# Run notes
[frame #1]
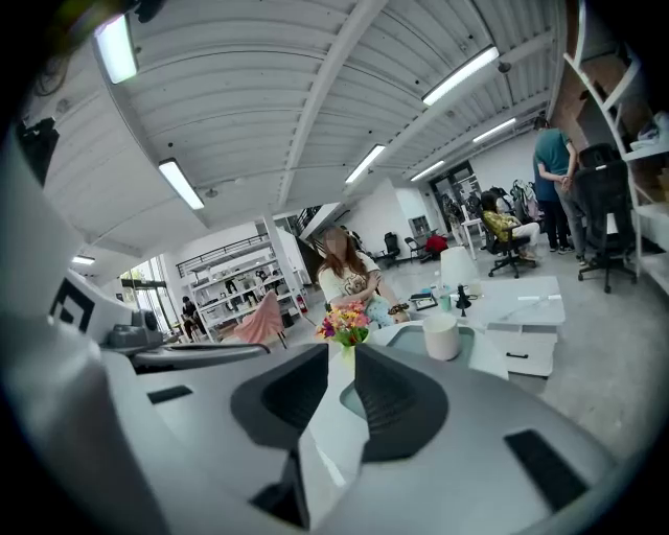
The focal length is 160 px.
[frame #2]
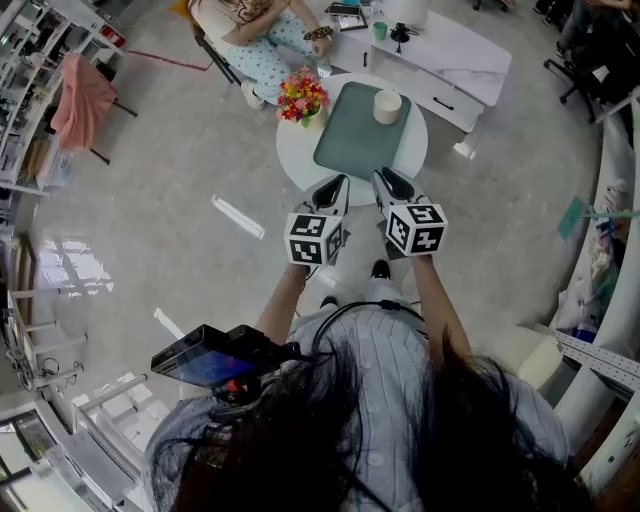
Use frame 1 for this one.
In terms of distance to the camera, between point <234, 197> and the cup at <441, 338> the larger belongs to point <234, 197>.
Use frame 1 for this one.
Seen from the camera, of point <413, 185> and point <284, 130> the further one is point <413, 185>.
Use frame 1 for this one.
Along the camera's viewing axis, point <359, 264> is 1.17 m out.
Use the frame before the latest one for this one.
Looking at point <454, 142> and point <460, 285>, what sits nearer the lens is point <460, 285>.
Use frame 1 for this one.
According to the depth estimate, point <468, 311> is 0.74 m from the camera.
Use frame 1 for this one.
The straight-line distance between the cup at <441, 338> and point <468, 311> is 0.69 m.
